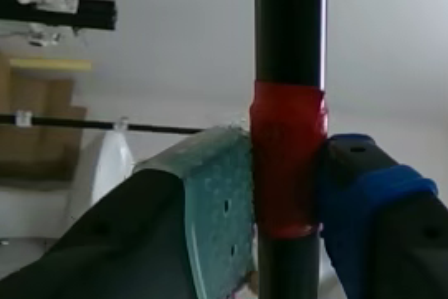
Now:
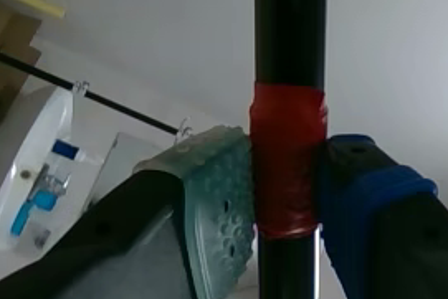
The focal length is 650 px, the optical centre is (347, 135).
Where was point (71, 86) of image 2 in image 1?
[113, 125]
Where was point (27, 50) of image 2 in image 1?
[70, 109]
